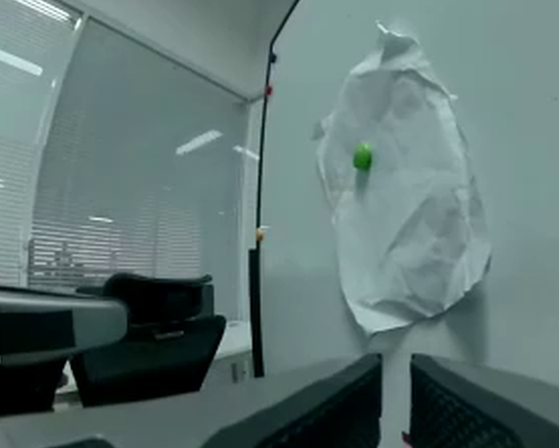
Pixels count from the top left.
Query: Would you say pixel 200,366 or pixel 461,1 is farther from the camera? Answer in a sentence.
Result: From the camera's viewpoint, the farther of pixel 200,366 and pixel 461,1 is pixel 200,366.
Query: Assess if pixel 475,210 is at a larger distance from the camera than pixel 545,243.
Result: yes
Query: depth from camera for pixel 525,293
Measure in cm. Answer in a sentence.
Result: The z-distance from the camera to pixel 525,293 is 13.8 centimetres.
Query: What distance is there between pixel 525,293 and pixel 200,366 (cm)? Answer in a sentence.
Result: In the real scene, pixel 525,293 and pixel 200,366 are separated by 115.5 centimetres, point to point.
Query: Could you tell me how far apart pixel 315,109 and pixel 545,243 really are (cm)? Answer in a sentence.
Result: distance from pixel 315,109 to pixel 545,243 is roughly 39.7 centimetres
